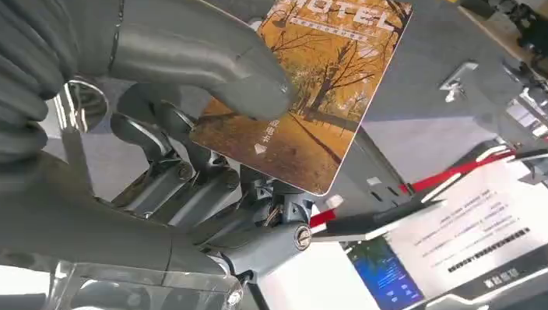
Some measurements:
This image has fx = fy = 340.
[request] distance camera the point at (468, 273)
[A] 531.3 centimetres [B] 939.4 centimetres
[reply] [A]
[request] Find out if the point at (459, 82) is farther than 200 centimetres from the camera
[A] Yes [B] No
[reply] [A]
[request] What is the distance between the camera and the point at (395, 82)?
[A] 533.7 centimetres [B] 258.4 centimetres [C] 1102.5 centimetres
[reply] [B]
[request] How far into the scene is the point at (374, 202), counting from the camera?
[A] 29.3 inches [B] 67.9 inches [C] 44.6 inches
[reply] [C]
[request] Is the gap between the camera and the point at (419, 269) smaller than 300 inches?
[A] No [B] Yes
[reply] [B]
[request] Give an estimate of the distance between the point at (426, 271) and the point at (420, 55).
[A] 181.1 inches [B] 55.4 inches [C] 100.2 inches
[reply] [A]
